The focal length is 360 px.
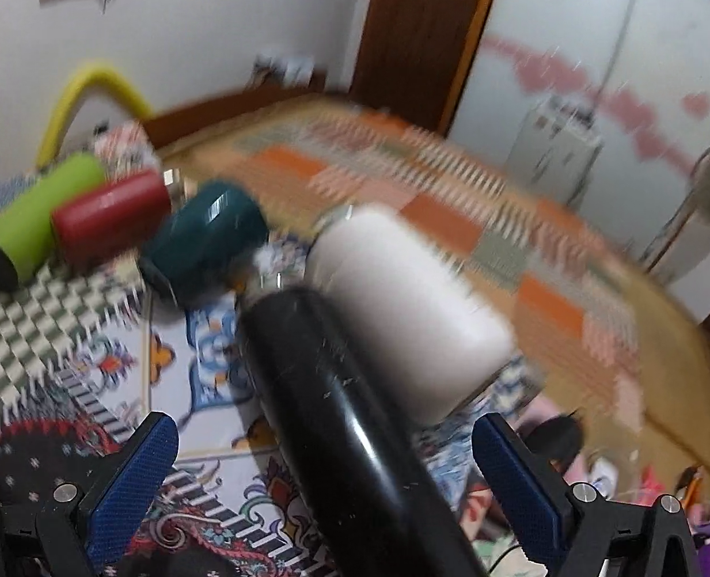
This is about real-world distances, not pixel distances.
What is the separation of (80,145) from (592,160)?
220.7 cm

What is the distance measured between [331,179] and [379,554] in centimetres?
79.9

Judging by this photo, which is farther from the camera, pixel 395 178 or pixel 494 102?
pixel 494 102

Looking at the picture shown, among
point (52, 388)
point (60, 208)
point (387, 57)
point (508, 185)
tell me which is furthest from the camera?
point (387, 57)

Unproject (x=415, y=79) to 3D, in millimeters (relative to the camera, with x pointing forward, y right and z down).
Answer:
(2361, 487, -1598)

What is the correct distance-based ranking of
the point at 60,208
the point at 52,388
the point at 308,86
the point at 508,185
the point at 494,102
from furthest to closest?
the point at 494,102 > the point at 308,86 > the point at 508,185 > the point at 60,208 > the point at 52,388

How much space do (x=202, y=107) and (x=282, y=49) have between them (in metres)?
1.39

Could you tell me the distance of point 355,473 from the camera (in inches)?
5.38

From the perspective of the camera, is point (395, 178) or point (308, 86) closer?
point (395, 178)

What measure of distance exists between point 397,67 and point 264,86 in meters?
1.83

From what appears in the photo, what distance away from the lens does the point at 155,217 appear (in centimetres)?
28.2

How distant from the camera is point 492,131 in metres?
1.82

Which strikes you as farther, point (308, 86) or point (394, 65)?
point (394, 65)

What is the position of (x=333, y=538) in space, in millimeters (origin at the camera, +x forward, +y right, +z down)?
(127, -7, 108)

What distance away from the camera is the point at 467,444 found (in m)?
0.22

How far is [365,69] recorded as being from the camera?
2489 millimetres

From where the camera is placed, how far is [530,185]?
1536 millimetres

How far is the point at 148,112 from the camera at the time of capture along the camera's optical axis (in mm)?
1224

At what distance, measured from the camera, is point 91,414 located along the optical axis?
0.17m

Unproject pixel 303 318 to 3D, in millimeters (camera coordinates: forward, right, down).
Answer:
(186, -27, 16)

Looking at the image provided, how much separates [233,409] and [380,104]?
289.8 cm

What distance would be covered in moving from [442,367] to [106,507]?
160 mm

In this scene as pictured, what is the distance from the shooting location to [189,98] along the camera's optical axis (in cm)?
142.3
